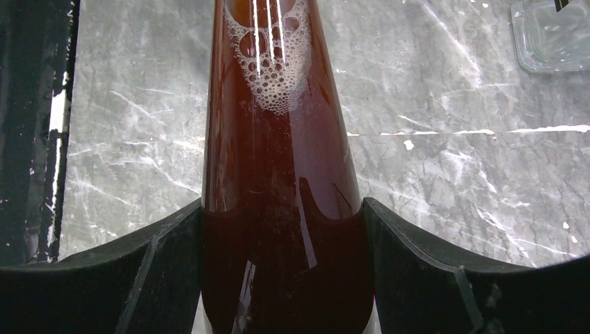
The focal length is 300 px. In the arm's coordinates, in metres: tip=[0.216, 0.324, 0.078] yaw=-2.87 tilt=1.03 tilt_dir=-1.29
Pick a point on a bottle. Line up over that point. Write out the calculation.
Bottle: at (287, 268)
Spot straight below the gripper: (288, 203)
Error right in the image ~ 0.002 m
Error up in the image ~ -0.022 m
Image right, in the arm's axes = (cos(yaw), sin(yaw)) = (cos(-2.87), sin(-2.87)) = (-0.963, -0.268)
Image up, in the arm's axes = (-sin(yaw), cos(yaw)) = (0.268, -0.963)
Move = error right * image right + error up * image up = 0.002 * (-0.963, -0.268) + (-0.022) * (0.268, -0.963) = (-0.008, 0.021) m
Goal = tip + move = (0.216, 0.324) + (-0.008, 0.021) = (0.208, 0.345) m
Distance to move = sqrt((-0.008)**2 + 0.021**2) = 0.022 m
Already lined up (within 0.02 m)? 0.022 >= 0.02, so no
